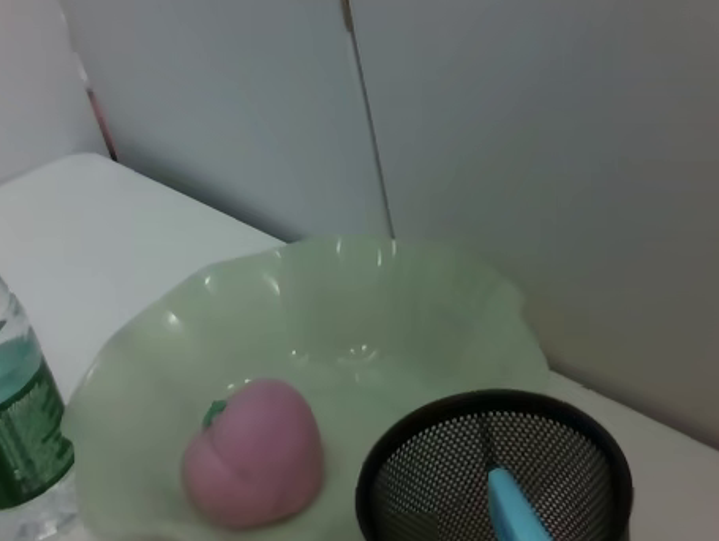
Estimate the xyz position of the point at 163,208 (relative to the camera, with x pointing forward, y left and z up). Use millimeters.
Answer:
(719, 148, 47)

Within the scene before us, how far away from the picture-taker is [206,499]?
16.31 inches

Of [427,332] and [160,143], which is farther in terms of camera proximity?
[160,143]

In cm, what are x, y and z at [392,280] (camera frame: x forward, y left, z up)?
(50.5, -1.8, -0.5)

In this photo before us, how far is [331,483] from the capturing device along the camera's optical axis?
0.445 meters

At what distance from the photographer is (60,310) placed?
62.2cm

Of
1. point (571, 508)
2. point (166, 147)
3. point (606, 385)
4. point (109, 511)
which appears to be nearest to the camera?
point (571, 508)

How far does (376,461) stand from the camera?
1.019 ft

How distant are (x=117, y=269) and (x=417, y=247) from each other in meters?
0.247

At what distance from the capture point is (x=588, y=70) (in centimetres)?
37.6

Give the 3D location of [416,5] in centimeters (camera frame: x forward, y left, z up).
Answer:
(43.6, -2.6, 12.1)

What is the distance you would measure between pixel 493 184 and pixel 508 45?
76 mm

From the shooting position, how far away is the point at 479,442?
0.331 m

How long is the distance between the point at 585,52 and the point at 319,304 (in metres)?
0.207

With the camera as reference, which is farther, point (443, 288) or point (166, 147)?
point (166, 147)

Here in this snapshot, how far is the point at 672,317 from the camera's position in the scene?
40.9 cm

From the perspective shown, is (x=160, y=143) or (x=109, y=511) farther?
(x=160, y=143)

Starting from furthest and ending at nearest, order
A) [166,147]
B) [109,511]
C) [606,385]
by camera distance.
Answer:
1. [166,147]
2. [606,385]
3. [109,511]

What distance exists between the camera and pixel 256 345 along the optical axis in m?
0.509

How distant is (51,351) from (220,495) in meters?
0.220

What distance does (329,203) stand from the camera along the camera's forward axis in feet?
1.929

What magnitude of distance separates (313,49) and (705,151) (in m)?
0.238

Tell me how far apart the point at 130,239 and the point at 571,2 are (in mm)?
412
